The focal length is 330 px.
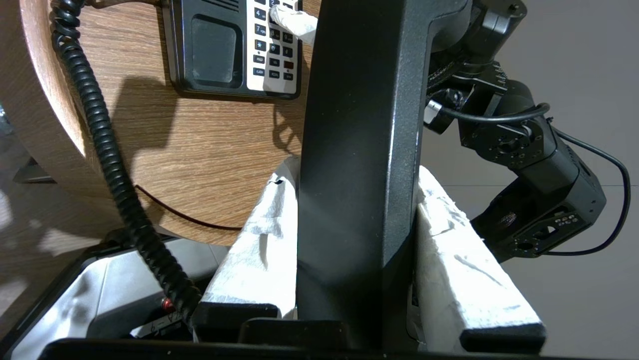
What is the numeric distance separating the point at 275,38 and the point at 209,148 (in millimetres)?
134

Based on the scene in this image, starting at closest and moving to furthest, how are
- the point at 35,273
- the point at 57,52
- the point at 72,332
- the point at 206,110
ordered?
the point at 57,52
the point at 206,110
the point at 72,332
the point at 35,273

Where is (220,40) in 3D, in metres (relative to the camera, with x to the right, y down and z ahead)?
(-0.093, -0.132, 0.296)

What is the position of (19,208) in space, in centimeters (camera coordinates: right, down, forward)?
(-62.9, 4.9, 66.9)

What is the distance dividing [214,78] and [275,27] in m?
0.086

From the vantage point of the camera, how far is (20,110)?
248 millimetres

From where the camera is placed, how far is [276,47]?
334mm

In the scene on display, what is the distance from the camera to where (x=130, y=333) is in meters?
0.564

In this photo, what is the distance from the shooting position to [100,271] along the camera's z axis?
534 millimetres

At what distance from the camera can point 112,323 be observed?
0.545m

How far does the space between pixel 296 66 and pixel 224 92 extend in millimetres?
92

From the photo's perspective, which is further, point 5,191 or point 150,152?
point 5,191

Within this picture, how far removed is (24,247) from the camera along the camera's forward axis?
0.677 m

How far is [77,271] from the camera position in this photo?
51.3 centimetres

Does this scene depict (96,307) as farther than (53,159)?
Yes

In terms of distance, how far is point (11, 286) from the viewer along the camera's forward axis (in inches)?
26.18

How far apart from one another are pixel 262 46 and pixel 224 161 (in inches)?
5.09
